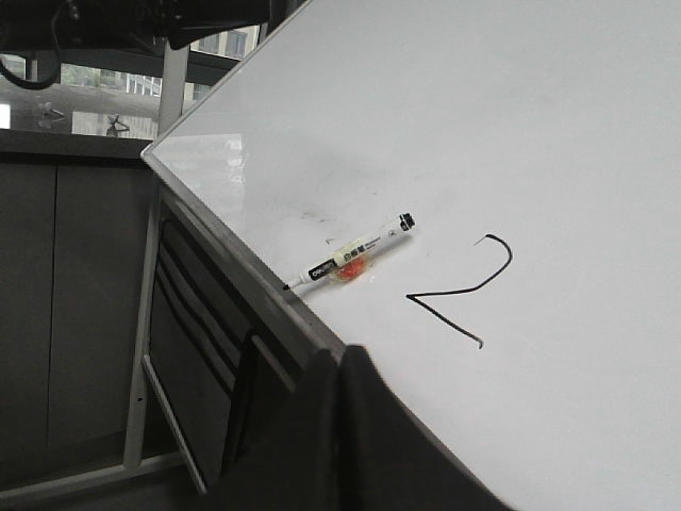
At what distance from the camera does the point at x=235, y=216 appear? 64.8cm.
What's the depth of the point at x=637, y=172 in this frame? 39.4cm.
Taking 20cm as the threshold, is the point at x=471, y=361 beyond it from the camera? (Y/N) Y.
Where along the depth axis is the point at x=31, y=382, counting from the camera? 110.7cm.
